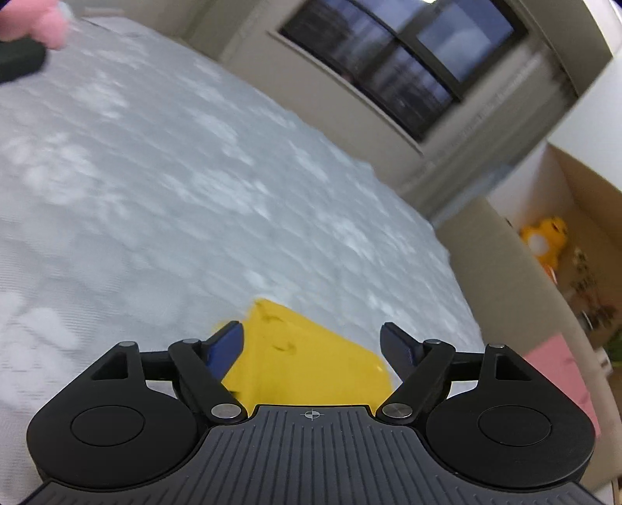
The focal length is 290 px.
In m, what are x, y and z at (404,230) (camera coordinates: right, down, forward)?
(0.337, -0.093, 1.014)

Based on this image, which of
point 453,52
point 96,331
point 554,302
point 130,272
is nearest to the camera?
point 96,331

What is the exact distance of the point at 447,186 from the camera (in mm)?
2030

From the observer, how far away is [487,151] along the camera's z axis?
184.8cm

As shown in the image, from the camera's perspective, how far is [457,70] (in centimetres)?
169.3

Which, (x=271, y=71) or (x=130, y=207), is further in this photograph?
(x=271, y=71)

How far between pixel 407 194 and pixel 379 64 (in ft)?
3.322

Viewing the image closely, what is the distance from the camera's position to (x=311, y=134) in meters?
1.071

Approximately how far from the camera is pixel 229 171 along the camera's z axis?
0.507 meters

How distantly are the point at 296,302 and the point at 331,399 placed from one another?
178mm

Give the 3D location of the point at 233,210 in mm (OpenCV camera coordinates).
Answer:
(-122, -71, 442)

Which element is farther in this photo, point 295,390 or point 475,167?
point 475,167

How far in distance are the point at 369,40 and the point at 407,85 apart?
445 millimetres

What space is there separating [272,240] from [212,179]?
0.148 meters

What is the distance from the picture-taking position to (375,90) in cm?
185.5

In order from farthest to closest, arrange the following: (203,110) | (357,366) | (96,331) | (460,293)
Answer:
(460,293) → (203,110) → (357,366) → (96,331)

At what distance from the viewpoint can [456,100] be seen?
1814mm

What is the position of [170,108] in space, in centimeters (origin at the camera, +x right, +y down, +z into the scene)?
(-30.6, -32.2, 52.2)

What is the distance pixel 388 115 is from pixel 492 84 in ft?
3.030

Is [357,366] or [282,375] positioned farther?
[357,366]

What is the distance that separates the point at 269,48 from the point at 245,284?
1926 millimetres

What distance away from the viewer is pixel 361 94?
5.940ft

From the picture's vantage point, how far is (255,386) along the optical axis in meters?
0.198
